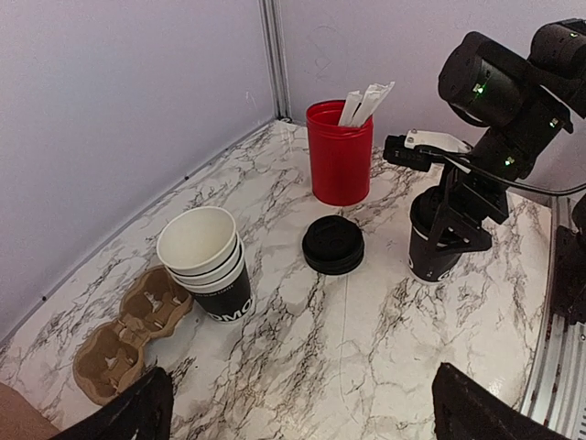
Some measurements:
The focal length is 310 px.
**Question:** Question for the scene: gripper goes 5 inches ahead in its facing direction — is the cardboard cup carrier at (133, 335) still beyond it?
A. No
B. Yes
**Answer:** B

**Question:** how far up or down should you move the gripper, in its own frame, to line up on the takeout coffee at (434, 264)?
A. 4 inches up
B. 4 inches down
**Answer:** B

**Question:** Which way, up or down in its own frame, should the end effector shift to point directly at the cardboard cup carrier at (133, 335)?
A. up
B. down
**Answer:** B

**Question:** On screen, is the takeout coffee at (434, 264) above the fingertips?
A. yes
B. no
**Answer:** A

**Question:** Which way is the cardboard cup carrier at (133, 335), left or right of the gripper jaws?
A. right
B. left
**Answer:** B

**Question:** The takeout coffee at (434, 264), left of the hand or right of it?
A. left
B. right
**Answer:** B

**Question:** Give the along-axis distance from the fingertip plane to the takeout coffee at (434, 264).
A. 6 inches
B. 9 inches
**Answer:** B

